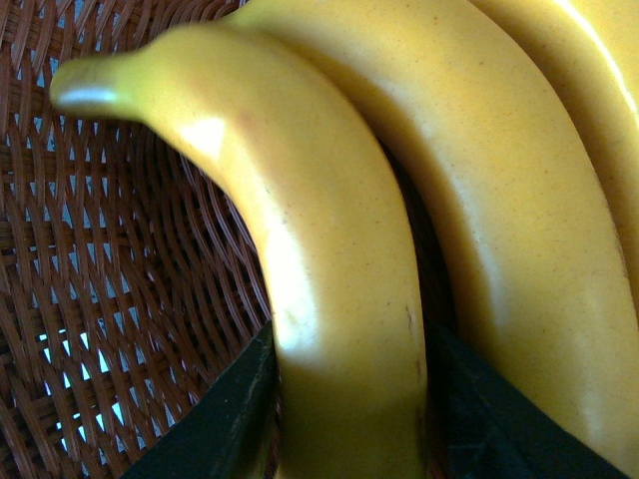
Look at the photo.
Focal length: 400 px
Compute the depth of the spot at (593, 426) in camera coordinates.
~7.9 cm
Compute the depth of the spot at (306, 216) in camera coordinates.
~7.7 cm
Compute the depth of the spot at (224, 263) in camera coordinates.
~13.7 cm
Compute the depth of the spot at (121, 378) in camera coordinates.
~11.9 cm
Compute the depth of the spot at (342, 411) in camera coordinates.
~7.6 cm
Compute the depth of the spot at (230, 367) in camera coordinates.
~7.7 cm
